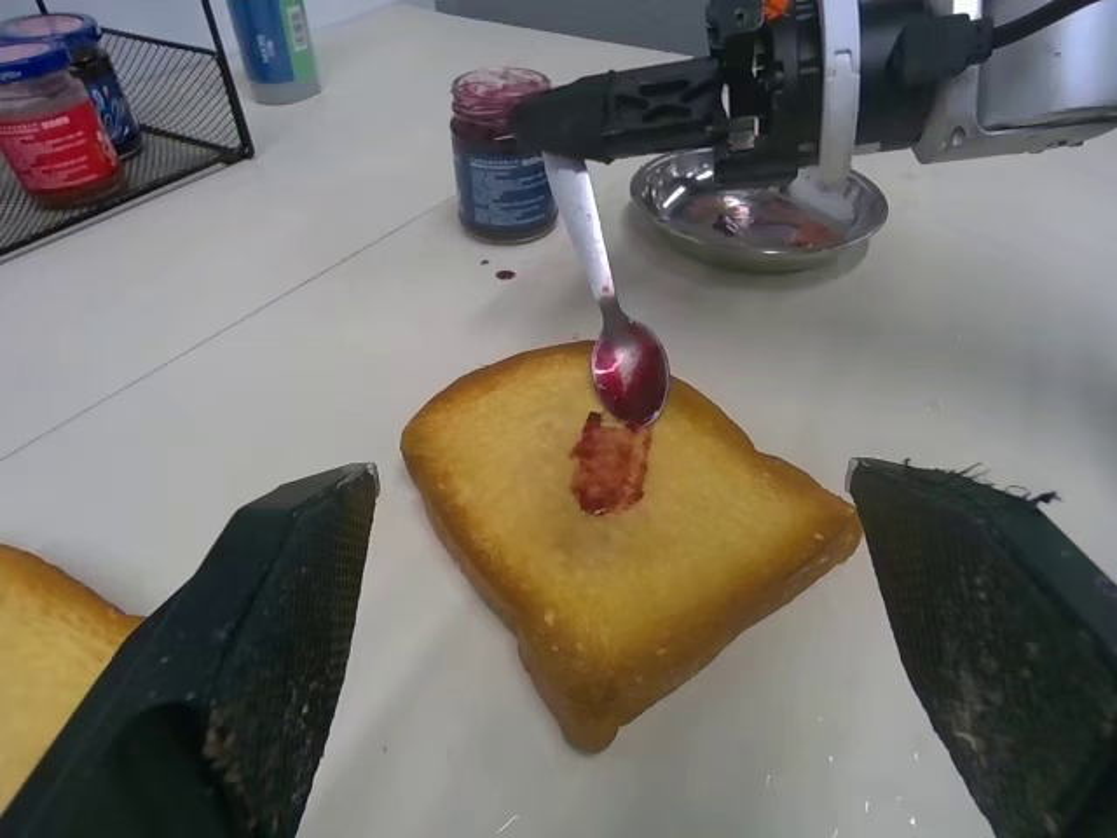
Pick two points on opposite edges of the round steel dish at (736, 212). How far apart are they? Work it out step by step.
Actual size ≈ 13.0 cm
Opposite edges: (632, 196), (874, 233)
Size in the image = √((874 − 632)² + (233 − 196)²) = 245 px
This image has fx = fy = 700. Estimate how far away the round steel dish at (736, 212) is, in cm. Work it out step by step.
Depth = focal length × actual size / size in the image = 700 × 13.0 / 245 = 37.1 cm
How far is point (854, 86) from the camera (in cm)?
20.3
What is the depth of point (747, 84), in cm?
21.8
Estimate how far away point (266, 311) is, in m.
0.335
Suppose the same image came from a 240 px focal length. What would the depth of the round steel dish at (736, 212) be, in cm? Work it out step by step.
Depth = focal length × actual size / size in the image = 240 × 13.0 / 245 = 12.7 cm
